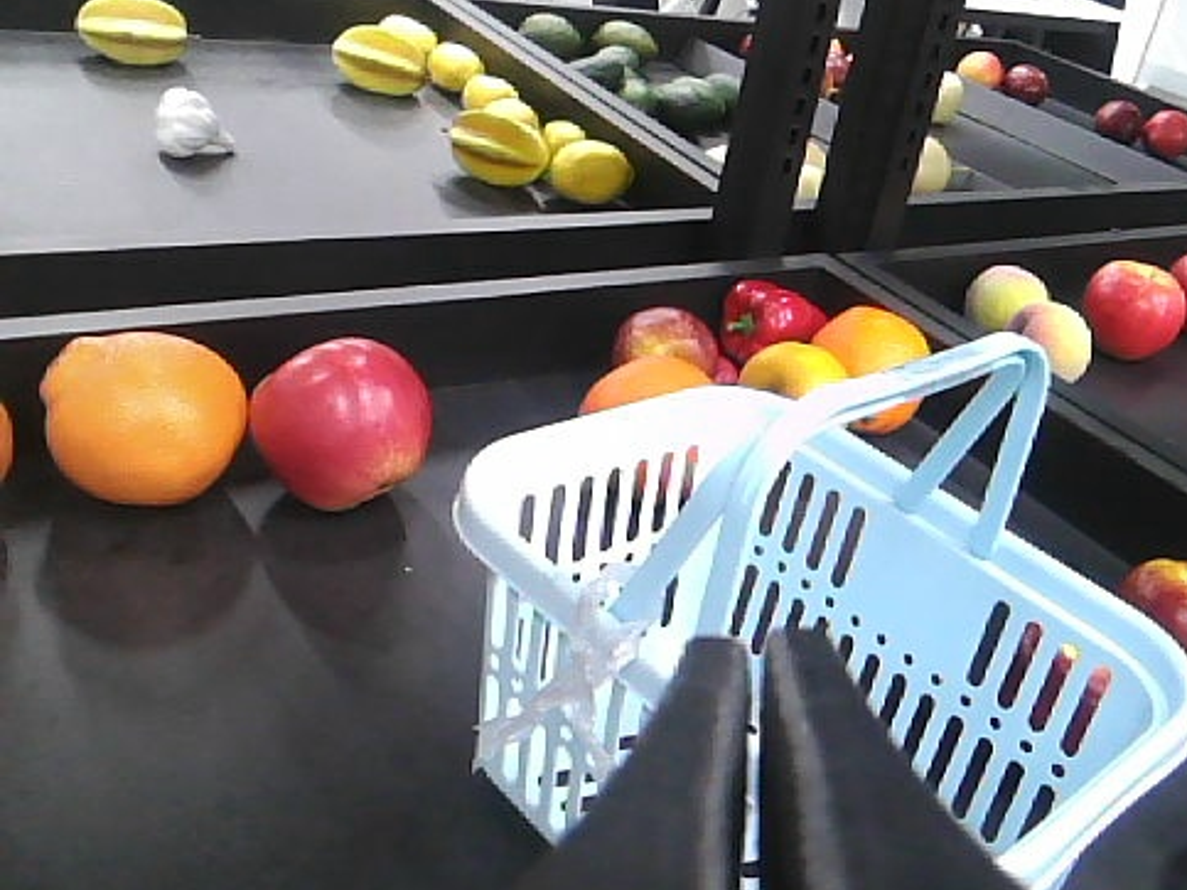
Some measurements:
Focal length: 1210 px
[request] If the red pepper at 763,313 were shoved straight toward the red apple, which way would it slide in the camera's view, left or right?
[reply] left
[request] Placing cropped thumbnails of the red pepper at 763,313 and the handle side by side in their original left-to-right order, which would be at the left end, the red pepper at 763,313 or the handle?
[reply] the red pepper
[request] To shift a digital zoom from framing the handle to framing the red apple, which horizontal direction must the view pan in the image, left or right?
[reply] left
